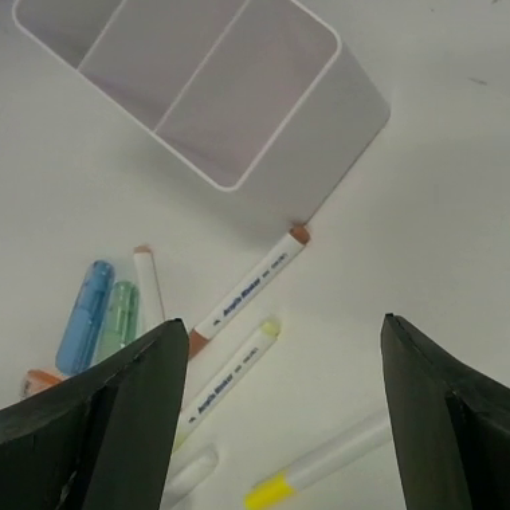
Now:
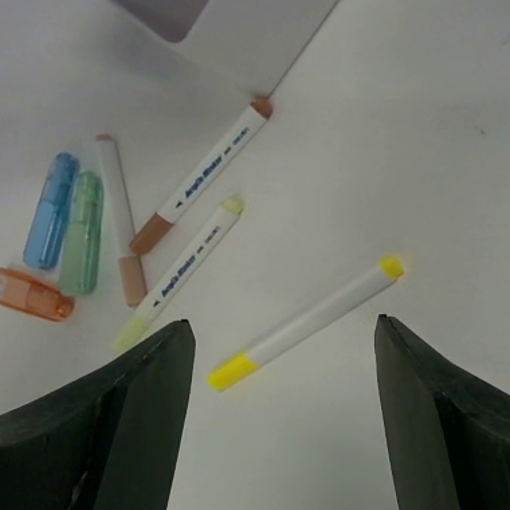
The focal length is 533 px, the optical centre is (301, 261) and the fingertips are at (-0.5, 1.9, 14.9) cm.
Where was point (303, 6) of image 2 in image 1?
[342, 147]
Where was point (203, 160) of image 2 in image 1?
[241, 281]
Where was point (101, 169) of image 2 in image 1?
[138, 279]
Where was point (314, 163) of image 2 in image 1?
[351, 291]
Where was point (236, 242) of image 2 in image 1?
[274, 364]
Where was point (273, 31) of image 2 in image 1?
[314, 170]
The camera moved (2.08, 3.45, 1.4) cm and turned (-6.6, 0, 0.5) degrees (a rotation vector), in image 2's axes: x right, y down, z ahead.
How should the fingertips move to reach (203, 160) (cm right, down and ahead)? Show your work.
Same point in image 1: (241, 281)
Lens distortion: small
Without the rotation = (241, 281) rotated by (6.6, 0, -0.5) degrees = (241, 220)
Disparity in y = 220 - 160 = 60 px
Pixels from centre = 220 - 261 = -41 px
Depth = (focal length * move down - pixels from centre * move ahead) / disparity = (533 * 3.45 - (-41) * 1.4) / 60 = (1838.85 - (-57.4)) / 60 = 1896.25 / 60 = 31.6 cm
Right of the camera = (x - centre x) * depth / focal length = (203 - 301) * 31.6 / 533 = -5.8 cm
Down from the camera = (y - centre y) * depth / focal length = (160 - 261) * 31.6 / 533 = -6.0 cm
Offset = (right, down, depth) - fingertips = (-5.8, -6.0, 31.6) - (-0.5, 1.9, 14.9) = (-5.3, -7.9, 16.7) cm
Between the fingers? no
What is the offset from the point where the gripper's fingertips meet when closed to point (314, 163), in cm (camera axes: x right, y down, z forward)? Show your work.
Same point in image 1: (351, 291)
Lens distortion: small
Without the rotation = (351, 291) rotated by (6.6, 0, -0.5) degrees = (351, 229)
Disparity in y = 229 - 163 = 66 px
Pixels from centre = 229 - 261 = -32 px
Depth = (focal length * move down - pixels from centre * move ahead) / disparity = (533 * 3.45 - (-32) * 1.4) / 66 = (1838.85 - (-44.8)) / 66 = 1883.65 / 66 = 28.5 cm
Right of the camera = (x - centre x) * depth / focal length = (314 - 301) * 28.5 / 533 = 0.7 cm
Down from the camera = (y - centre y) * depth / focal length = (163 - 261) * 28.5 / 533 = -5.2 cm
Offset = (right, down, depth) - fingertips = (0.7, -5.2, 28.5) - (-0.5, 1.9, 14.9) = (1.2, -7.1, 13.6) cm
Between the fingers? no
